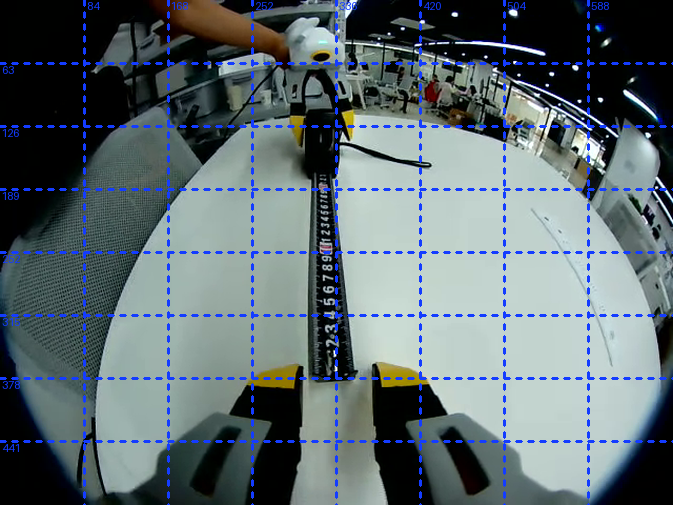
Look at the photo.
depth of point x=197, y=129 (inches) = 33.6
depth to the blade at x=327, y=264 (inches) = 6.7
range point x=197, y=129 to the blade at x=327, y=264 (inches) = 48.9
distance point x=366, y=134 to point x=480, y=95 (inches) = 214.4
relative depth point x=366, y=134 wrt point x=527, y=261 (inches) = 8.5
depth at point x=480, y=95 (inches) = 127.2
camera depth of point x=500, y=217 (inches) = 9.5
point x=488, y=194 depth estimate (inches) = 11.0
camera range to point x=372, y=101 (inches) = 145.3
